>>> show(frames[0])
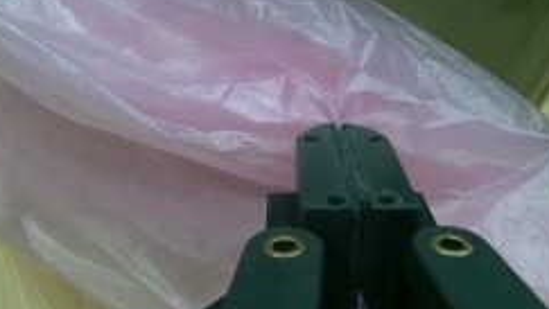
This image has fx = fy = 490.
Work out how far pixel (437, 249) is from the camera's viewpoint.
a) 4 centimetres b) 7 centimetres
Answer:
b
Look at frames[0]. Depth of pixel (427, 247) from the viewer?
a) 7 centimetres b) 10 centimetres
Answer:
a
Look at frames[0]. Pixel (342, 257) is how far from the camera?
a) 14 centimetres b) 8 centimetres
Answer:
b
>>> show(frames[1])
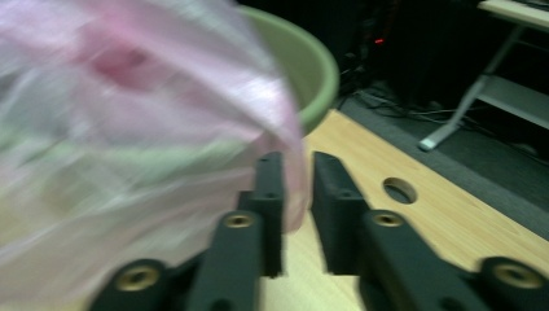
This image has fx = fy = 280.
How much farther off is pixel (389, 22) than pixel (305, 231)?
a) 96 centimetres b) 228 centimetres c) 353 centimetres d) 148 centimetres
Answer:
d
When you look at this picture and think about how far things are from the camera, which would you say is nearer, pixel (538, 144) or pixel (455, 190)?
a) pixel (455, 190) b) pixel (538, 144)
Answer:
a
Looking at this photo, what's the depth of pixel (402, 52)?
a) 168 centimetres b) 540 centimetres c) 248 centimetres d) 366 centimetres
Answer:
a
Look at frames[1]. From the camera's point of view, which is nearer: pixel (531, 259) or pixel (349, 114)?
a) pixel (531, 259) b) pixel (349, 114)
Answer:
a
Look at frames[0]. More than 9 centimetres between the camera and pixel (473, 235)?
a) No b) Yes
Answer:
a
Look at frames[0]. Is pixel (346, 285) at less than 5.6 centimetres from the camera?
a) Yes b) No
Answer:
b
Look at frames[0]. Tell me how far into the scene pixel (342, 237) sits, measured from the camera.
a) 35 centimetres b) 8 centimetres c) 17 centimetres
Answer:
b
